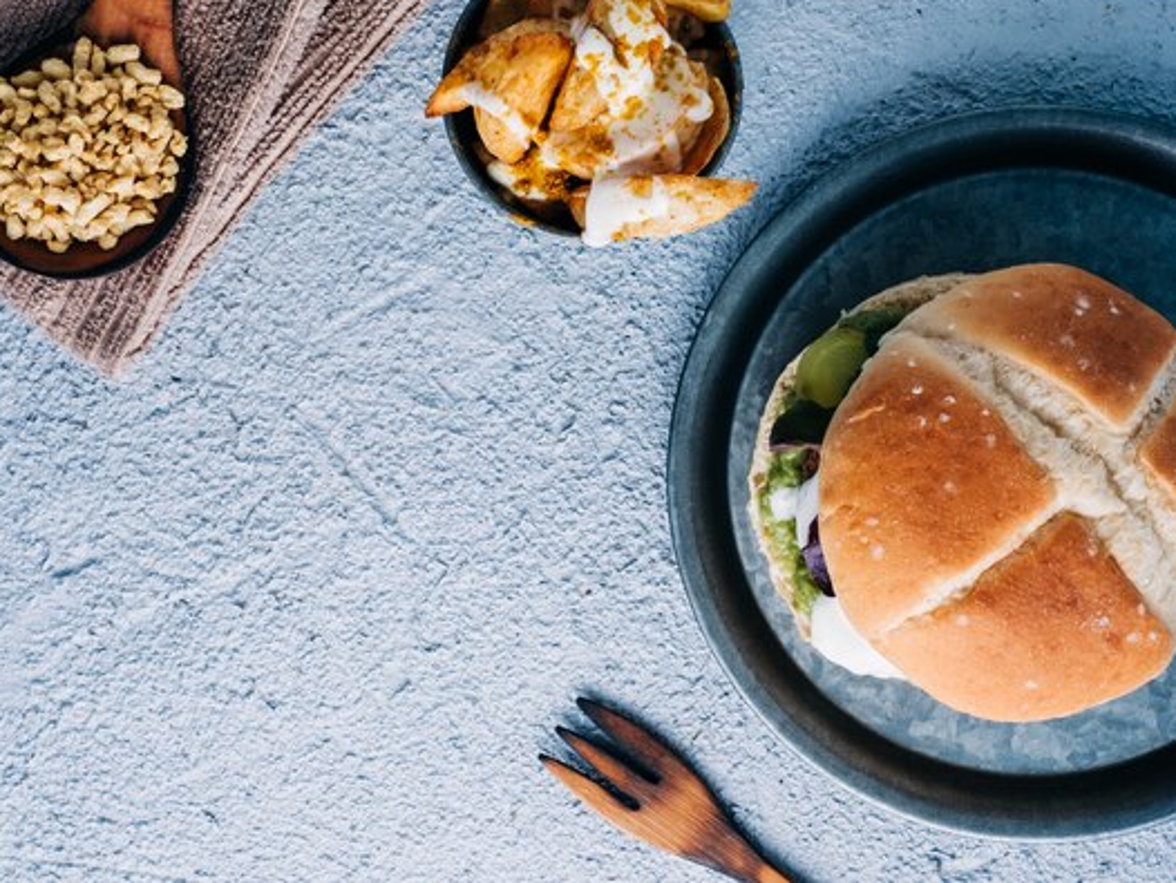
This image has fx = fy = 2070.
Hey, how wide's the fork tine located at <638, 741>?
7 mm
